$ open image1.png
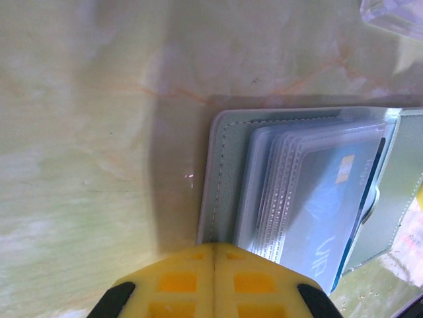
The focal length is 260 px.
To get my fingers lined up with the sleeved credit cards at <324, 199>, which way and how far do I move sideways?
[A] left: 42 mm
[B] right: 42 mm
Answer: B
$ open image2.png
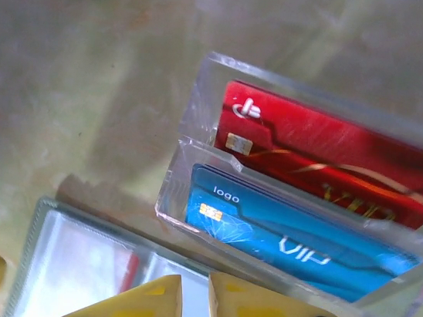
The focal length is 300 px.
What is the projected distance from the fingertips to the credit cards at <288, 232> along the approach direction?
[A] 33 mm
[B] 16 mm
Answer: A
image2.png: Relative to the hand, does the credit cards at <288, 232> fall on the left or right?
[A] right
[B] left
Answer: A
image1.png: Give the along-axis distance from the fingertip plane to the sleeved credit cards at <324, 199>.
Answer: 11 mm
